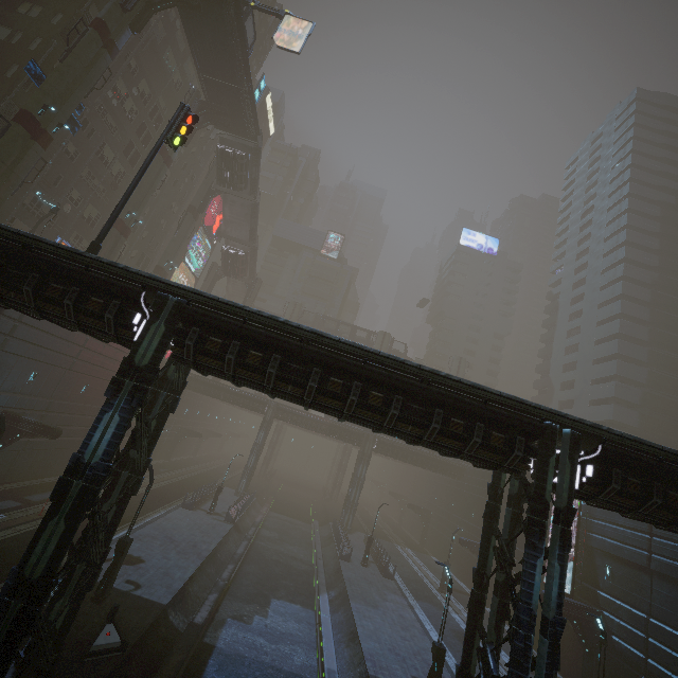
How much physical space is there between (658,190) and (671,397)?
33.8 meters

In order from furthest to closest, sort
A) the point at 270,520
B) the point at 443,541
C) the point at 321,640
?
the point at 443,541 → the point at 270,520 → the point at 321,640

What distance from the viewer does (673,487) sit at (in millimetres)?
10883

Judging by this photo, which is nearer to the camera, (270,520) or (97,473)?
(97,473)

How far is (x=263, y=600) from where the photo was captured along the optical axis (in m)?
21.6

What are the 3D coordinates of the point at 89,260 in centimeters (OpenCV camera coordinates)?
(-784, -248, 1065)

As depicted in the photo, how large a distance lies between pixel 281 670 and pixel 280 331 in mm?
16413

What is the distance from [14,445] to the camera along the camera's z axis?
2262cm

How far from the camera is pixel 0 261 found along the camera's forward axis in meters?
10.9

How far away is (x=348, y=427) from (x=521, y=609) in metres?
36.1

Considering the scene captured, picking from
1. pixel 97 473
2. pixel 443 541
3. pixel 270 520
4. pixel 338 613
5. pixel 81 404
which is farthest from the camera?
pixel 443 541

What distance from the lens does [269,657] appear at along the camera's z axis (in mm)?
16469

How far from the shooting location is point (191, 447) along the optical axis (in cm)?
5897

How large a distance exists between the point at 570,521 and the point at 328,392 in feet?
27.5

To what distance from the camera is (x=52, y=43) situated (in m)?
26.0

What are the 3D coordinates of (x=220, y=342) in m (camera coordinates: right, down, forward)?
(-3.71, 0.12, 10.65)

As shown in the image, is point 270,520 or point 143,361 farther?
point 270,520

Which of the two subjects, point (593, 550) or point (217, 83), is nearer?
point (593, 550)

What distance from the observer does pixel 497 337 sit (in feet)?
256

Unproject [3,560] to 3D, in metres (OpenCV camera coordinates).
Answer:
(-15.00, 9.93, 15.16)

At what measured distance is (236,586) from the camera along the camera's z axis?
22188 millimetres

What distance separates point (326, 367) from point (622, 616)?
80.9 feet

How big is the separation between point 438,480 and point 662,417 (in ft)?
98.8
